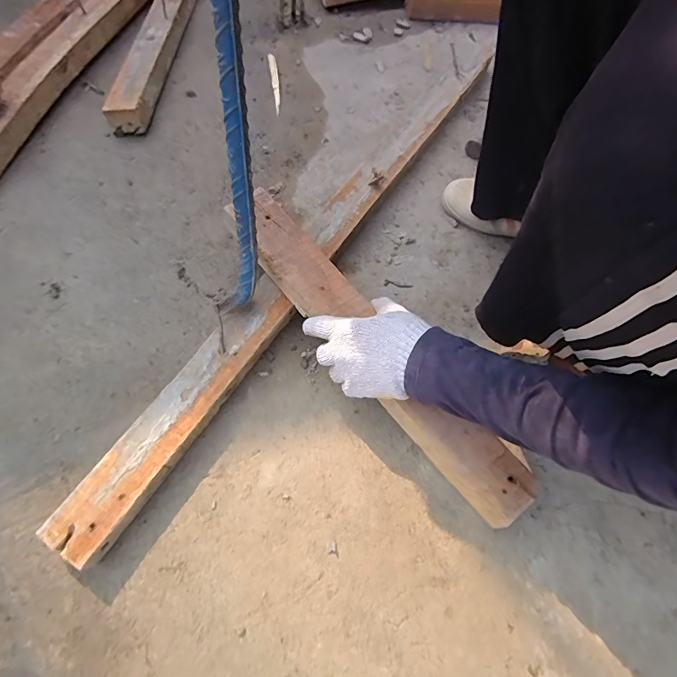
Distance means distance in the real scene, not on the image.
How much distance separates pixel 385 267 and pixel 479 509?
33.2 cm

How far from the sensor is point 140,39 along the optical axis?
72.0 cm

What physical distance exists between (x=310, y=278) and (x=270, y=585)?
0.33m

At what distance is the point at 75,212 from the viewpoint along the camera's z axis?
0.60m

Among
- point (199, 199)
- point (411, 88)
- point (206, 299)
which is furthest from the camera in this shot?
point (411, 88)

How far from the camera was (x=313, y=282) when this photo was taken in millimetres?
476

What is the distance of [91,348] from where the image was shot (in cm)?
50.6

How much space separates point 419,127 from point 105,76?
566mm

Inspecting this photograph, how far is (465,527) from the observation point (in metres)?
0.43

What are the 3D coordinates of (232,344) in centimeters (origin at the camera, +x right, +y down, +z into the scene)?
(-12.4, 0.6, 47.8)

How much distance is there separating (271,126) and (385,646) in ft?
2.42

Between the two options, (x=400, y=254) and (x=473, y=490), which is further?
(x=400, y=254)

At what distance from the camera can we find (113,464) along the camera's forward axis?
0.41 m

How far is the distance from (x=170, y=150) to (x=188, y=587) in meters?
0.62

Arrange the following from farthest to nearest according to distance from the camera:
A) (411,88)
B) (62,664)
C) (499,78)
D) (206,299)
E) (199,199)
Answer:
(411,88) > (199,199) > (206,299) > (499,78) > (62,664)

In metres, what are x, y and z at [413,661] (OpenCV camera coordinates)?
(0.070, 0.302, 0.378)

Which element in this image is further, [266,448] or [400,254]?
[400,254]

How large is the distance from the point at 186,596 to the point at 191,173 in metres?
0.57

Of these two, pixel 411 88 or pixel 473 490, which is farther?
pixel 411 88

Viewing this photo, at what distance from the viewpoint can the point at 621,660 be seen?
38.4 centimetres

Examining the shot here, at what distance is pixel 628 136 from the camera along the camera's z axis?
0.16m

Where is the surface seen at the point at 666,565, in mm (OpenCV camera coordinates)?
(345, 239, 427)

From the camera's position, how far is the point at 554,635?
39.1 centimetres
